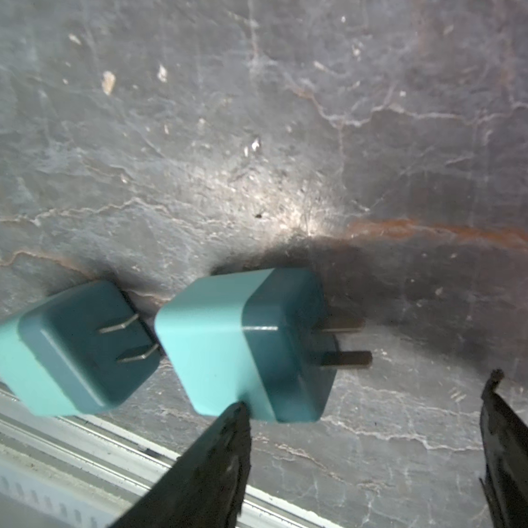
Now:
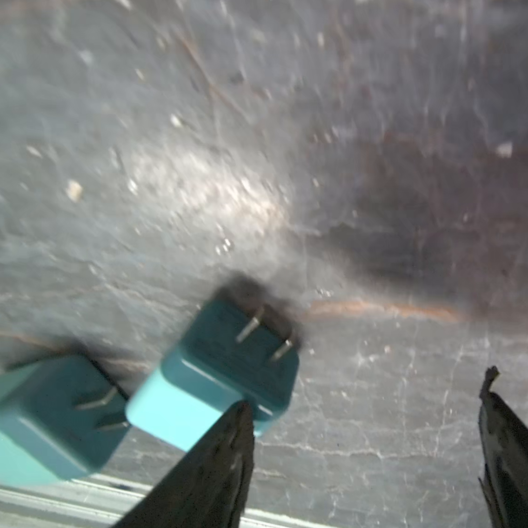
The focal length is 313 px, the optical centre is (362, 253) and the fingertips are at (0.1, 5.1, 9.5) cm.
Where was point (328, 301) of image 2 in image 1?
[367, 220]
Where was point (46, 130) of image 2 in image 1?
[85, 11]
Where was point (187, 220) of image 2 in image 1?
[215, 114]
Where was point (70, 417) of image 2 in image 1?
[91, 342]
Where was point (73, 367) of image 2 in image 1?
[101, 291]
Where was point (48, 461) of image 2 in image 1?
[66, 385]
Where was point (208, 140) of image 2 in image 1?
[239, 6]
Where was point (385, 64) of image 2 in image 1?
out of view
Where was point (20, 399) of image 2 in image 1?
[43, 310]
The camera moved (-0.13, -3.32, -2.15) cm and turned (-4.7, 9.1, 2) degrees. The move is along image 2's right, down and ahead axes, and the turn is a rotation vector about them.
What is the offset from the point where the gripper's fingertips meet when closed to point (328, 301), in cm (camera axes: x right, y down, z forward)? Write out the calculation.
In image 1: (367, 220)
Lens distortion: small
Without the rotation = (367, 220) rotated by (4.7, -9.1, -2) degrees = (315, 194)
Shift in y = 194 - 301 = -107 px
Pixels from centre = 194 - 253 = -59 px
Depth = (focal length × move down - pixels from centre × move ahead) / shift = (313 × (-3.32) - (-59) × (-2.15)) / (-107) = (-1039.16 - 126.85) / (-107) = -1166.01 / (-107) = 10.9 cm
Right of the camera = (x - centre x) × depth / focal length = (328 - 362) × 10.9 / 313 = -1.2 cm
Down from the camera = (y - centre y) × depth / focal length = (301 - 253) × 10.9 / 313 = 1.7 cm
Offset = (right, down, depth) - fingertips = (-1.2, 1.7, 10.9) - (0.1, 5.1, 9.5) = (-1.3, -3.4, 1.4) cm
Would closing now pinch that exact spot? no
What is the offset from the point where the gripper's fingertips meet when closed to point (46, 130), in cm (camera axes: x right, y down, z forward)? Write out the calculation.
In image 1: (85, 11)
Lens distortion: small
Without the rotation = (85, 11) rotated by (4.7, -9.1, -2) degrees = (-61, -73)
Shift in y = -73 - 130 = -203 px
Pixels from centre = -73 - 253 = -326 px
Depth = (focal length × move down - pixels from centre × move ahead) / shift = (313 × (-3.32) - (-326) × (-2.15)) / (-203) = (-1039.16 - 700.9) / (-203) = -1740.06 / (-203) = 8.6 cm
Right of the camera ≈ -8.7 cm
Down from the camera ≈ -3.2 cm
Offset = (right, down, depth) - fingertips = (-8.7, -3.2, 8.6) - (0.1, 5.1, 9.5) = (-8.8, -8.3, -0.9) cm
Would closing now pinch that exact spot? no
